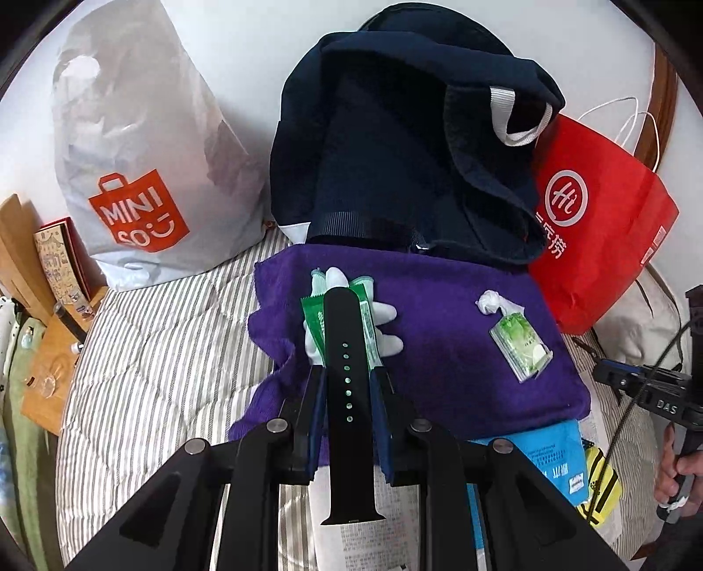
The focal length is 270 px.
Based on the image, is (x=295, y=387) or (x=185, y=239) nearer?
(x=295, y=387)

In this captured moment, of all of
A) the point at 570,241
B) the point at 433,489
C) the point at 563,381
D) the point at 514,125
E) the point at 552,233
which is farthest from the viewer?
the point at 552,233

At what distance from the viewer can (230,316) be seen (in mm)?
267

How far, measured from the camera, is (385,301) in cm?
29.7

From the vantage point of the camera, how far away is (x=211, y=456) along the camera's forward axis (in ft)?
0.21

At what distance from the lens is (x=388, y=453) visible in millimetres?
70

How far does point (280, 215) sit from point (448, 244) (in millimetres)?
207

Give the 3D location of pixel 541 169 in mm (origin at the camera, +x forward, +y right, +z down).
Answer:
(301, 303, -212)

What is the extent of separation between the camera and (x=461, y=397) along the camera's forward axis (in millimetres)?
234

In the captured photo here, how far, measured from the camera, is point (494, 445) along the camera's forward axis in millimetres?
64

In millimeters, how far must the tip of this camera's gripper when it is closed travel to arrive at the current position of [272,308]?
127

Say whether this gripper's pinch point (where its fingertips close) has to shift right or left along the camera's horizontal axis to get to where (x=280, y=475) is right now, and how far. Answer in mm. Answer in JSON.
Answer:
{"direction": "left", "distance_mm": 19}

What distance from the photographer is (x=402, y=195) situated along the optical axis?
32.7cm

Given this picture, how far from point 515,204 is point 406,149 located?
15.0cm

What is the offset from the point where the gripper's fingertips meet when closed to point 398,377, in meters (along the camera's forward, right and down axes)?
(0.110, 0.047, 0.033)

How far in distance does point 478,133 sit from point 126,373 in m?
0.44

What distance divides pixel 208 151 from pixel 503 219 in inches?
14.10

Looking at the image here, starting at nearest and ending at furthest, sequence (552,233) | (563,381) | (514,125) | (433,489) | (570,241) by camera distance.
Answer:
(433,489), (514,125), (563,381), (570,241), (552,233)

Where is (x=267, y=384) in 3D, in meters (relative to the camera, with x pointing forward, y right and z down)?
(0.185, -0.059, 0.058)

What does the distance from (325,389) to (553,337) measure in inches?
12.26

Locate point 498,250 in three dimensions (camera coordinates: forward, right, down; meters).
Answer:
(0.312, 0.200, -0.073)

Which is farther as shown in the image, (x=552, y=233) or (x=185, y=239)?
(x=552, y=233)

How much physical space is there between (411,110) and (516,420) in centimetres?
36.2

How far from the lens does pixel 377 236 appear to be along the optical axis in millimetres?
290

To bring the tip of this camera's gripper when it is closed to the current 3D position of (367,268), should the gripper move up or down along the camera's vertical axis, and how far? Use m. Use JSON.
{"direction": "up", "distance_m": 0.076}

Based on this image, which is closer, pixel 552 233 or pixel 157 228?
pixel 157 228

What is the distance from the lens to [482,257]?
0.30 meters
